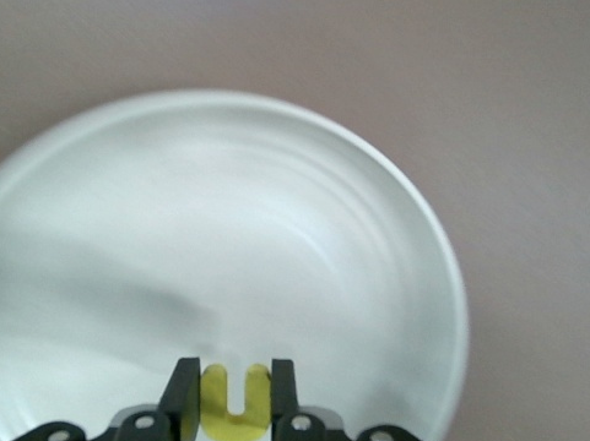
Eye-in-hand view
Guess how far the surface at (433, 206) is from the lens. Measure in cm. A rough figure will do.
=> 21cm
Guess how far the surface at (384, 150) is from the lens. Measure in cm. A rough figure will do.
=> 20cm
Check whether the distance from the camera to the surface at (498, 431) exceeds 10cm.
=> Yes
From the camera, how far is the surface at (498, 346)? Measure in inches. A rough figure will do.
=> 9in
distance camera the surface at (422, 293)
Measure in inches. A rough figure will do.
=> 8in
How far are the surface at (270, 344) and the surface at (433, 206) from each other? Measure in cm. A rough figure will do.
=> 9cm
